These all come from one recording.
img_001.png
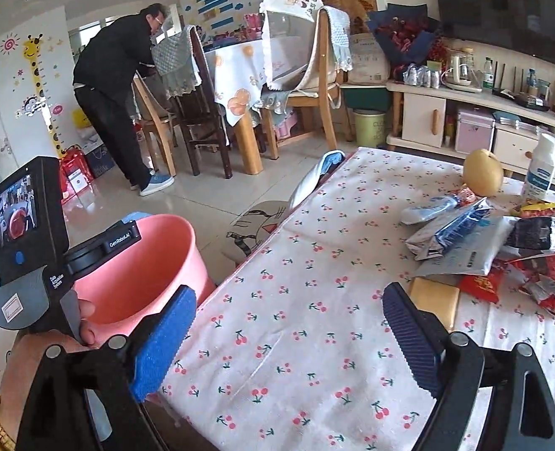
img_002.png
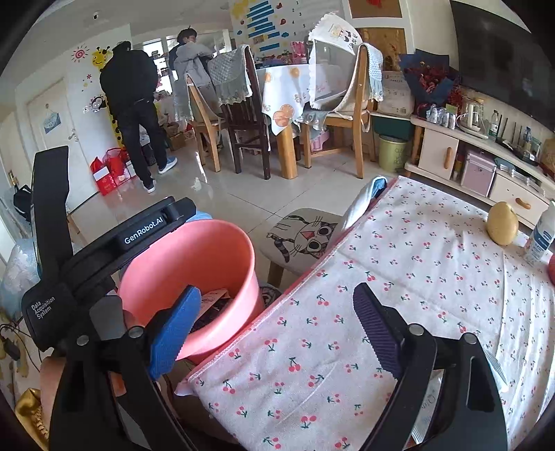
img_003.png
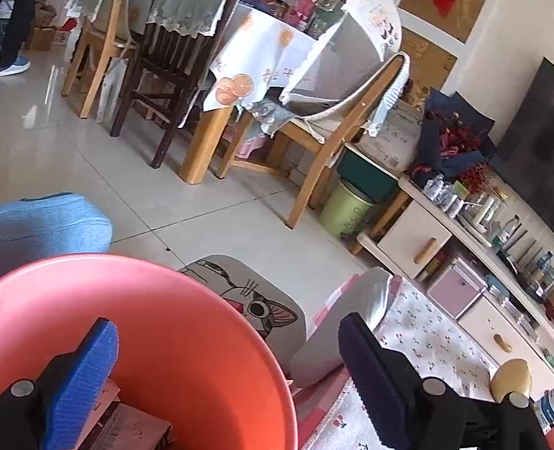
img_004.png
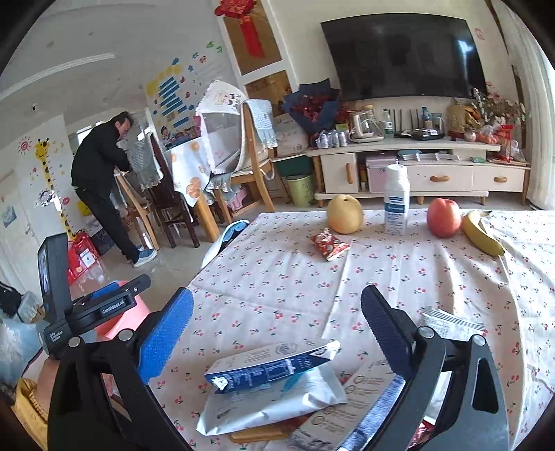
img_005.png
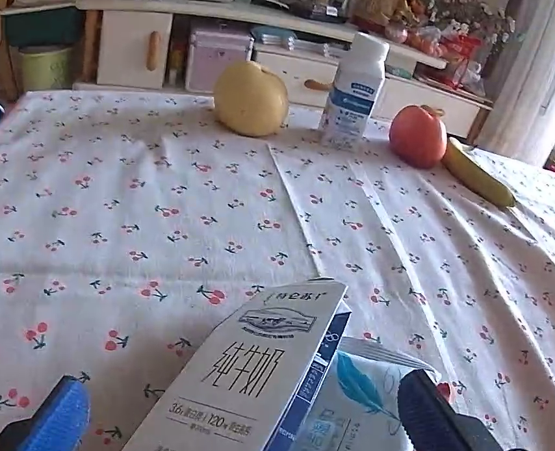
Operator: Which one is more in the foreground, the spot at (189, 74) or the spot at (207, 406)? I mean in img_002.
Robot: The spot at (207, 406).
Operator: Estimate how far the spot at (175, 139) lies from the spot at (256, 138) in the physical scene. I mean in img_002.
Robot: Approximately 1.84 m.
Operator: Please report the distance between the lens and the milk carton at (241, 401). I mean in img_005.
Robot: Approximately 0.14 m.
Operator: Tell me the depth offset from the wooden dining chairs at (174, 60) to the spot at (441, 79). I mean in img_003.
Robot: Approximately 0.26 m.
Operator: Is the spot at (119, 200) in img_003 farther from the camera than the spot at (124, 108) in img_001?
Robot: No.
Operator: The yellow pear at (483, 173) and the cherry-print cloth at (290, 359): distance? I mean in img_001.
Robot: Approximately 0.39 m.
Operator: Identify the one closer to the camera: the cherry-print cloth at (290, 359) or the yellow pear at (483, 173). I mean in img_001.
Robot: The cherry-print cloth.
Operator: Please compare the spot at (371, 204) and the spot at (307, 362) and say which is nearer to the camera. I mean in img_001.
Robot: The spot at (307, 362).
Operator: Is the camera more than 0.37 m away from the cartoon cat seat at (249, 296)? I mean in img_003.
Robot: Yes.
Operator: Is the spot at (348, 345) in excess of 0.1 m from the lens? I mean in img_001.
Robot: Yes.
